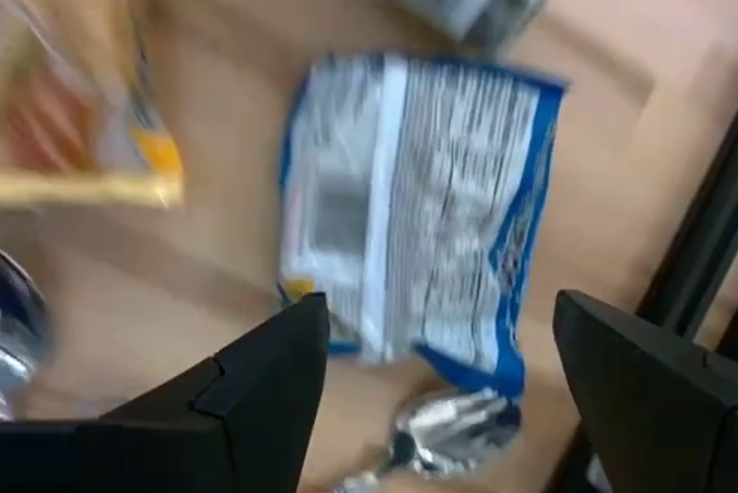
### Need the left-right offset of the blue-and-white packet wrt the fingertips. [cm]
1 cm to the left.

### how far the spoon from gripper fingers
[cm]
Looks like 13 cm.

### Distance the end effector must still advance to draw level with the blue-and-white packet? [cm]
Still 9 cm.

